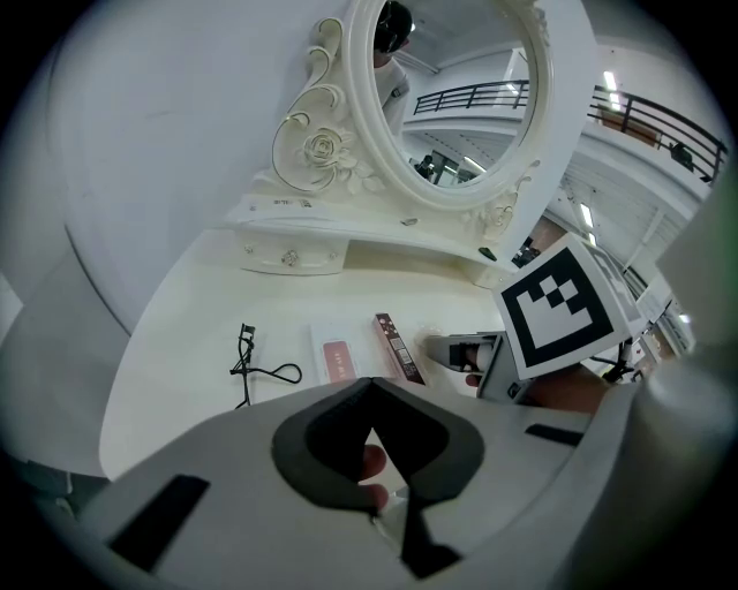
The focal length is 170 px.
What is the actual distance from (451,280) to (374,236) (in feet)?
0.903

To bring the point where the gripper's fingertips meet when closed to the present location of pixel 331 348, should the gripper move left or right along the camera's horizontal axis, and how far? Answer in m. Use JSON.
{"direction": "left", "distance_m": 0.049}

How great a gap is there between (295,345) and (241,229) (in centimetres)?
17.0

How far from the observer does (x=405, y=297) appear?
315mm

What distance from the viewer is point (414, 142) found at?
13.546 ft

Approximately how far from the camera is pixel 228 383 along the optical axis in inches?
5.17

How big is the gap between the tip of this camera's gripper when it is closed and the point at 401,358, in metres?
0.090

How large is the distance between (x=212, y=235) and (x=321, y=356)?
1.149 ft

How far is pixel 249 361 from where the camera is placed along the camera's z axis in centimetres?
14.7

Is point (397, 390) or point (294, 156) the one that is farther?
point (294, 156)

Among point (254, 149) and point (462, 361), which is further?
point (254, 149)

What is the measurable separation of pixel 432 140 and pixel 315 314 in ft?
19.665

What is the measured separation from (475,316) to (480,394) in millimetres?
289

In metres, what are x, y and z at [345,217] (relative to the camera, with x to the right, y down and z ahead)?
(-0.038, -0.126, 0.269)

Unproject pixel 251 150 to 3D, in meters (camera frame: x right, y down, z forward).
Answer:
(-0.213, -0.263, 0.227)

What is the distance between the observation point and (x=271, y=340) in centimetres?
18.0

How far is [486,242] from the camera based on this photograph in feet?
1.616

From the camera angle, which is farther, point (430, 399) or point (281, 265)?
point (281, 265)

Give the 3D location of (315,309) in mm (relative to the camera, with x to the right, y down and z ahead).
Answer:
(-74, 21, 234)

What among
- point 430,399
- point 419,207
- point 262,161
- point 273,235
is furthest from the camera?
point 419,207

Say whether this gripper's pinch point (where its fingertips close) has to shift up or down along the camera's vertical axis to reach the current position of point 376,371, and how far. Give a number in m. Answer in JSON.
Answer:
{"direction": "down", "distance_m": 0.036}

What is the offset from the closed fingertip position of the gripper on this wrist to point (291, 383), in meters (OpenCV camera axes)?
(-0.086, 0.036, 0.045)

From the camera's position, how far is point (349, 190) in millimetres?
308

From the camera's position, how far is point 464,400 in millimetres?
72

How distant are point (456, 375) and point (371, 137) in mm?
402

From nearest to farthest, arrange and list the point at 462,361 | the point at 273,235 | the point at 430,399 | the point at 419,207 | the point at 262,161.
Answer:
1. the point at 430,399
2. the point at 462,361
3. the point at 273,235
4. the point at 262,161
5. the point at 419,207

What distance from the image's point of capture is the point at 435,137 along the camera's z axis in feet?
12.321
